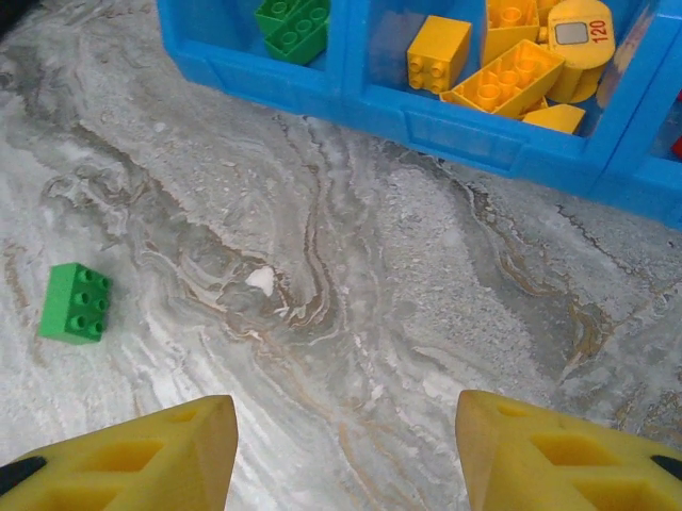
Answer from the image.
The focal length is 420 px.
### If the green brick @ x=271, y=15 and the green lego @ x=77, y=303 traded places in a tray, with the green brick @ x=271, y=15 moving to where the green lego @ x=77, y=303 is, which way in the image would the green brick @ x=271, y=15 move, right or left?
left

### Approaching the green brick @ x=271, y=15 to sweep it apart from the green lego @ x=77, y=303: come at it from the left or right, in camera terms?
left

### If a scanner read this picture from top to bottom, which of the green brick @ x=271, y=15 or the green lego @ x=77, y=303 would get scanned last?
the green lego

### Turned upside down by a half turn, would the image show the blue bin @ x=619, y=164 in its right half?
no

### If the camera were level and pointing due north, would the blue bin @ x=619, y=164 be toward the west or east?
east

